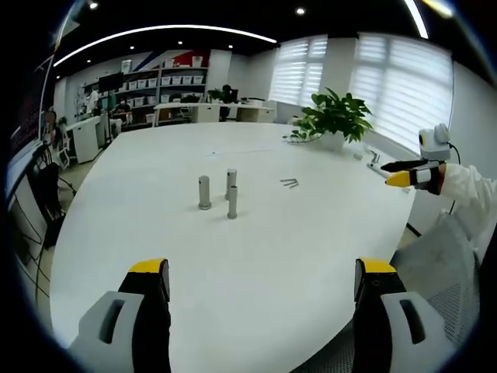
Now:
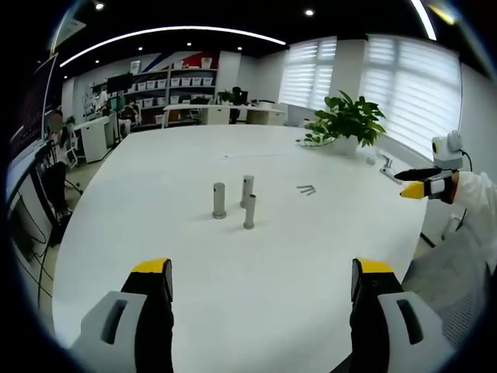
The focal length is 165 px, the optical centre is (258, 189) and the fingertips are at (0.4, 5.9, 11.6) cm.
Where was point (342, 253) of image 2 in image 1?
[325, 246]
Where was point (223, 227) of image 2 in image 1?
[208, 217]
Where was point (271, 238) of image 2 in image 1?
[253, 227]
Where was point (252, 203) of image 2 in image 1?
[234, 194]
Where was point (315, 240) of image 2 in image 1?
[297, 231]
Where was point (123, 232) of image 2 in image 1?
[116, 227]
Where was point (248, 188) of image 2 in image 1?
[231, 181]
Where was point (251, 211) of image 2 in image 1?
[234, 202]
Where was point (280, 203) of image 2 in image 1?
[264, 196]
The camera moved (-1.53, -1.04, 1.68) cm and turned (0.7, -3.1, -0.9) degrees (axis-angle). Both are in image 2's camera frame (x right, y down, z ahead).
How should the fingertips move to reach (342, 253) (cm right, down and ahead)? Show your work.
Match in image 1: (325, 246)
Lens distortion: too large to triangulate
Depth by eye ≈ 24.8 cm
Right of the camera ≈ 14.7 cm
Down from the camera ≈ 11.3 cm
Offset = (right, down, depth) - fingertips = (14.7, 11.3, 24.8) - (0.4, 5.9, 11.6) = (14.3, 5.4, 13.2) cm
Would the fingertips close on that exact spot? no
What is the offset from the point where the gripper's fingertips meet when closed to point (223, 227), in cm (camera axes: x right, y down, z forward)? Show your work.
Match in image 1: (208, 217)
Lens distortion: small
Corrected for the turn = (208, 217) rotated by (-0.7, 3.1, 0.9) degrees = (217, 218)
Parallax in y = 218 - 227 = -9 px, too small to triangulate
Depth by eye ≈ 27.5 cm
Right of the camera ≈ -6.1 cm
Down from the camera ≈ 6.5 cm
Offset = (right, down, depth) - fingertips = (-6.1, 6.5, 27.5) - (0.4, 5.9, 11.6) = (-6.5, 0.6, 15.9) cm
Would the fingertips close on that exact spot? no
